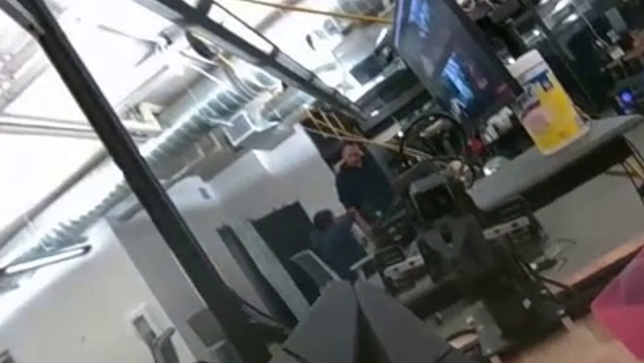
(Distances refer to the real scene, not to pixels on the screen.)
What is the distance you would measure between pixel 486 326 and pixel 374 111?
478.4cm

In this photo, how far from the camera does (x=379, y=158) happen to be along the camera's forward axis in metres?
4.471

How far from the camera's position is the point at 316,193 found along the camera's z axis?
5.436 m

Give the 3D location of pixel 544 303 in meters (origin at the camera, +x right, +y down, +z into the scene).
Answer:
(0.312, 0.172, 0.736)

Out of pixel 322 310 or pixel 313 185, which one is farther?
pixel 313 185

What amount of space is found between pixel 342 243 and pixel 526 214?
3.757m

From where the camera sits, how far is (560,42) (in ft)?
18.795

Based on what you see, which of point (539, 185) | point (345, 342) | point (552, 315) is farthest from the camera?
point (539, 185)

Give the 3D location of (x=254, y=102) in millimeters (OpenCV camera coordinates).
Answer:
(-714, -821, 5598)

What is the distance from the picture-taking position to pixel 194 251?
816mm

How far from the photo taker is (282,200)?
17.786 feet

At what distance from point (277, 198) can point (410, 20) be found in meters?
4.170

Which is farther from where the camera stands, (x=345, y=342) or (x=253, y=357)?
(x=253, y=357)

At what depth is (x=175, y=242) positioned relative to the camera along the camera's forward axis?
2.686 ft

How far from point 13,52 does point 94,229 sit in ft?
7.560

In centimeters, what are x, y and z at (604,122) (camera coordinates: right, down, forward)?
(59.9, -12.4, 114.3)

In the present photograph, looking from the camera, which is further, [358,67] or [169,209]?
[358,67]

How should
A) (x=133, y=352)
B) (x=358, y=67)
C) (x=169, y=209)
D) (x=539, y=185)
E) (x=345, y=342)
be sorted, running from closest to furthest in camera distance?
(x=345, y=342) → (x=169, y=209) → (x=539, y=185) → (x=133, y=352) → (x=358, y=67)

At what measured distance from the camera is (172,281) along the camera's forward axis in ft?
17.292

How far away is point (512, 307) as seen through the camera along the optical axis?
73.7cm

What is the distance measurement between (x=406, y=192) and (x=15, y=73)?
3.500 metres

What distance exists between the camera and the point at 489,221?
24.34 inches

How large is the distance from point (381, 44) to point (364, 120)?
37.41 inches
